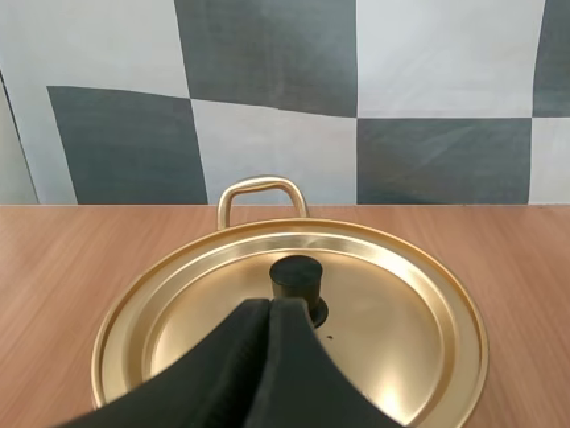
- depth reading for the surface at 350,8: 0.413 m
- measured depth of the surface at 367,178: 0.461 m
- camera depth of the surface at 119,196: 0.568 m
